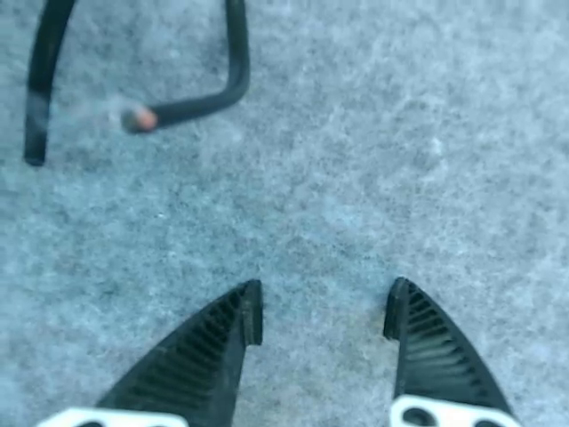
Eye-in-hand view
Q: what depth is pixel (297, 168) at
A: 11.7 cm.
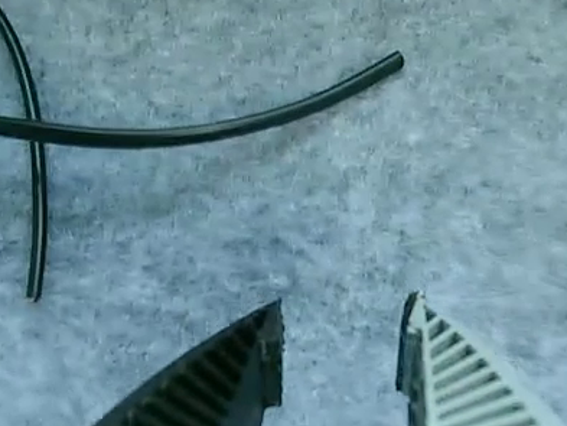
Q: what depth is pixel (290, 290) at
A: 15.4 cm.
